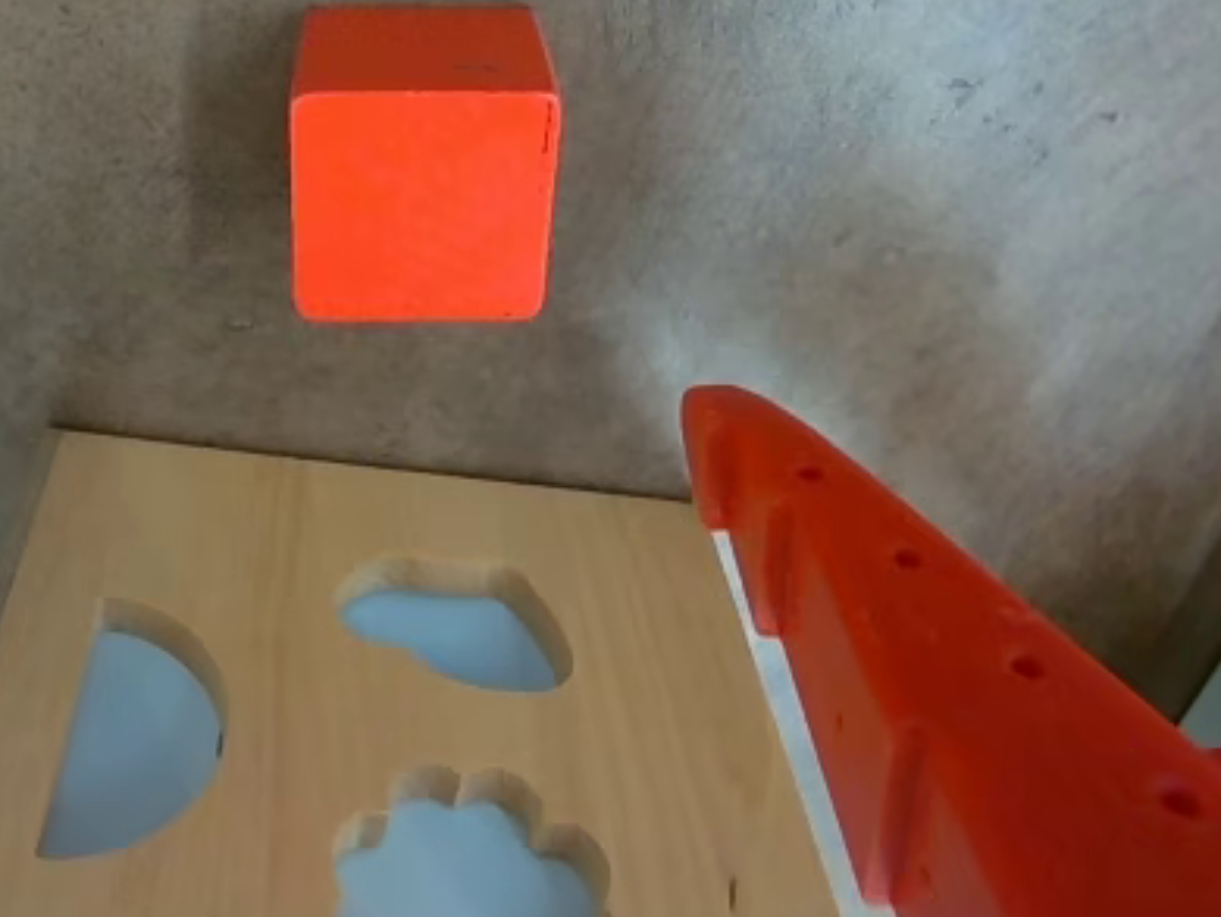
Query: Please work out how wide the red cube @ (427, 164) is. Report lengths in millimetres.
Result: The red cube @ (427, 164): about 27 millimetres.
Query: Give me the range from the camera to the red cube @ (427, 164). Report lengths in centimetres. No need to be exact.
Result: Somewhere near 25 centimetres.
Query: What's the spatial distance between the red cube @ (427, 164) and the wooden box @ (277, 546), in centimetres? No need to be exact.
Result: Straight line: 8 centimetres.
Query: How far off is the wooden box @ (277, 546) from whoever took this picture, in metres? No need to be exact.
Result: Estimated at 0.32 metres.
